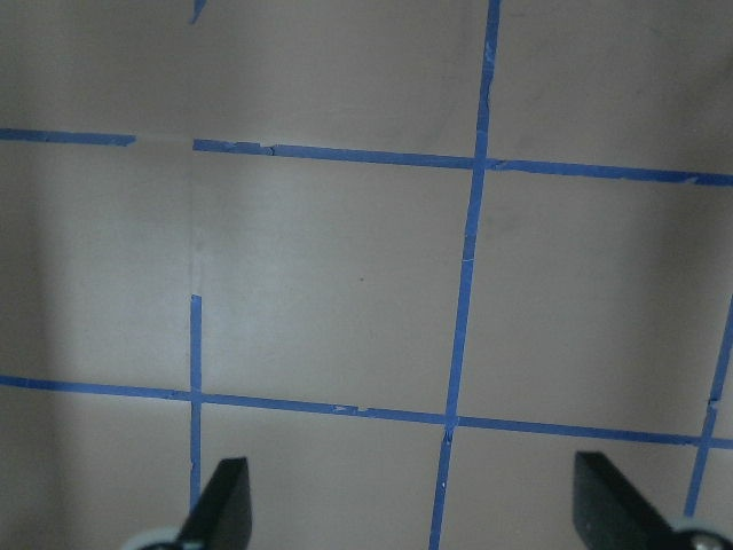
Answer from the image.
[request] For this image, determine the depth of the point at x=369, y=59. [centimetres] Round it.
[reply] 45 centimeters.
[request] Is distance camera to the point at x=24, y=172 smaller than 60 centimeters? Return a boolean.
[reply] True
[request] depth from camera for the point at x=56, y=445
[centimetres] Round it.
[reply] 54 centimeters.
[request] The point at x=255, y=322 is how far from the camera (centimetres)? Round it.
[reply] 50 centimeters.
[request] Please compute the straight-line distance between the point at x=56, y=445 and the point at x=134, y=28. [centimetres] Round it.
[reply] 41 centimeters.
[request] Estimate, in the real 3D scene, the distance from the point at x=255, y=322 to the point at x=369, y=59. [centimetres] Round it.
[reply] 26 centimeters.
